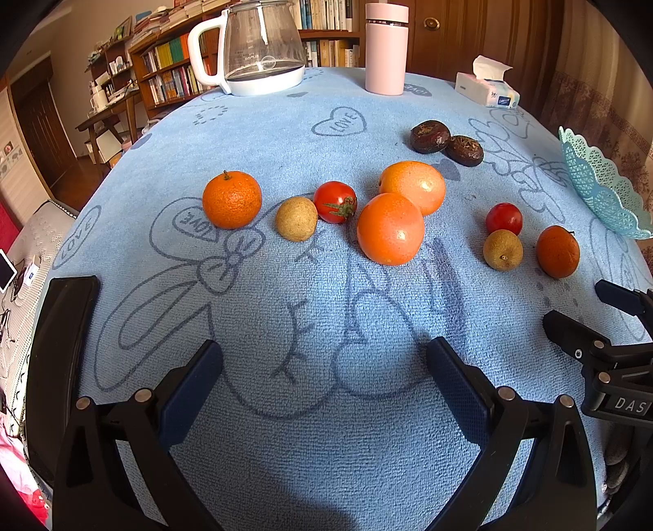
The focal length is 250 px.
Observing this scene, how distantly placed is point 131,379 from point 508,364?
0.647 ft

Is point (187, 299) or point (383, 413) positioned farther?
point (187, 299)

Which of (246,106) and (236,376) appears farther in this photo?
(246,106)

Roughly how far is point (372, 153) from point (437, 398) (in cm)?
19.7

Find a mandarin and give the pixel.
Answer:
(557, 251)

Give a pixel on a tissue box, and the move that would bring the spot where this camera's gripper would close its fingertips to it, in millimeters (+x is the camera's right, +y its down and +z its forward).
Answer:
(487, 88), offset (303, -369, 167)

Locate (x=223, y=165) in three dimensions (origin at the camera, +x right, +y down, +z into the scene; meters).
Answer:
(-0.092, -0.094, 0.201)

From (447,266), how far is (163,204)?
21.5cm

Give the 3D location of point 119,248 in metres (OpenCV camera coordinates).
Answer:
(-0.157, -0.016, 0.146)

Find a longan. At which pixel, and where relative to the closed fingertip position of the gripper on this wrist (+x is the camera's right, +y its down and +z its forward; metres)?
(503, 250), offset (0.106, -0.046, -0.010)

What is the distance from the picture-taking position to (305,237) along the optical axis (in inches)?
5.55

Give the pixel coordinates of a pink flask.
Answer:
(385,49)

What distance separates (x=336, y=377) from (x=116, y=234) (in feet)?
0.66

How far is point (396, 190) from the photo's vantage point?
141 millimetres

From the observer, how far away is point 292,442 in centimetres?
8.4

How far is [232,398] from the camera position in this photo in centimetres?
9.5

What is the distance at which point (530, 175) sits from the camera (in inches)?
7.78

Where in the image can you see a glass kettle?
(261, 49)

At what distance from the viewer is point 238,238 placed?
5.93 inches

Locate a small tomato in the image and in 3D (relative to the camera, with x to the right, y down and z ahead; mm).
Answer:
[504, 219], at (119, -33, 133)

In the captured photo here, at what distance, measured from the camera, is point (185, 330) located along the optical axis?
11.3 centimetres

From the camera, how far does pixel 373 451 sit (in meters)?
0.08
